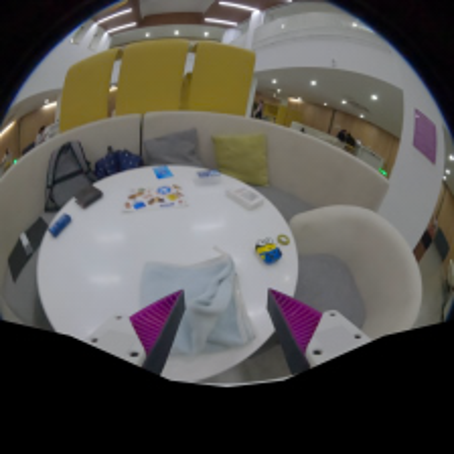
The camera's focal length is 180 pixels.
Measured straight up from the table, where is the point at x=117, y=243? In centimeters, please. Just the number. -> 0.0
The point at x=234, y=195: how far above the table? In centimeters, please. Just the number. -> 1.8
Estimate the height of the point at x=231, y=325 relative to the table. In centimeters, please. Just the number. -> 1.7
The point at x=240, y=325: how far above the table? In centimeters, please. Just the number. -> 1.7
